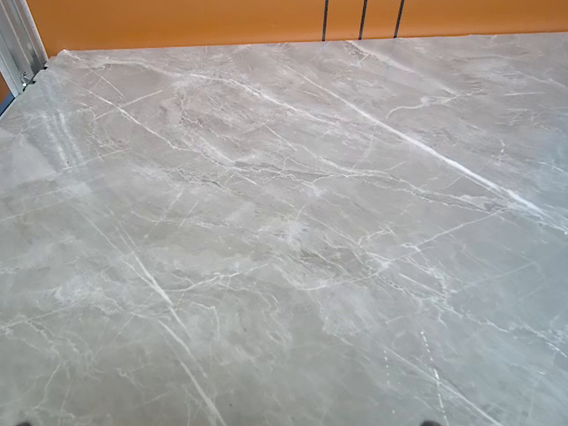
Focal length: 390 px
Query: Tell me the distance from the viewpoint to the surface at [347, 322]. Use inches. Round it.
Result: 8
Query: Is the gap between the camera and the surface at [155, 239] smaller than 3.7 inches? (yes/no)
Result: No
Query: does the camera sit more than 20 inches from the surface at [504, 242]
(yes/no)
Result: No
